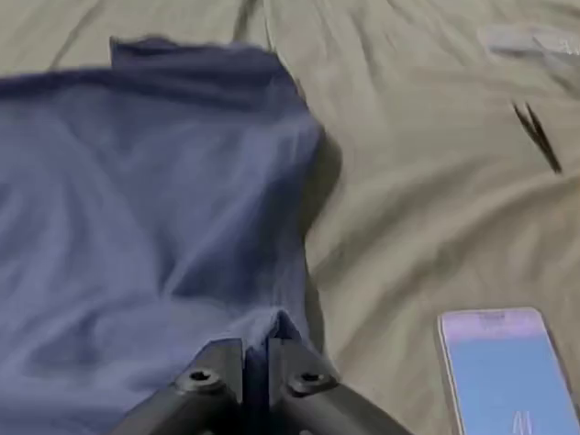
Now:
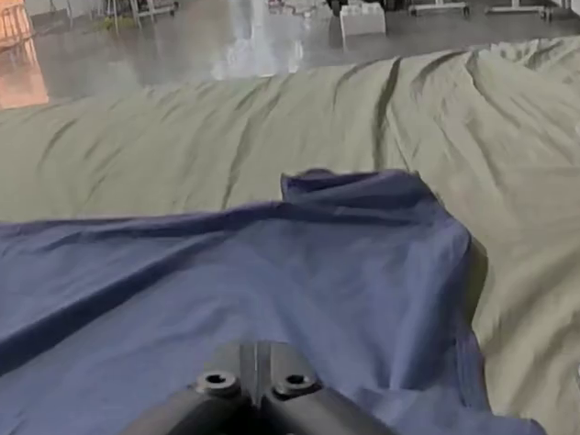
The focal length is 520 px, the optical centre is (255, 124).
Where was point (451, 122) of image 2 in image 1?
[334, 9]
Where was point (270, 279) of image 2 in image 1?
[70, 156]
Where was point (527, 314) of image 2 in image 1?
[380, 237]
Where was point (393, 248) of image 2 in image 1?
[224, 133]
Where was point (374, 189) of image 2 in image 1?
[219, 63]
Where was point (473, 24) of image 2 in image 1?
out of view
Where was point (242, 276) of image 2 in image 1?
[40, 151]
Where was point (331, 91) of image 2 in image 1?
out of view
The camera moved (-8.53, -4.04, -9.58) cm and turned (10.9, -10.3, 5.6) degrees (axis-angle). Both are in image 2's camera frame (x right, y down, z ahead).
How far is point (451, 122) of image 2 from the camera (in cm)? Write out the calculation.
In image 1: (334, 9)
Lens distortion: too large to triangulate
Depth by eye ≈ 80.7 cm
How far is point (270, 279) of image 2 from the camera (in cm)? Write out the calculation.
In image 1: (70, 156)
Lens distortion: too large to triangulate
Depth by eye ≈ 51.6 cm
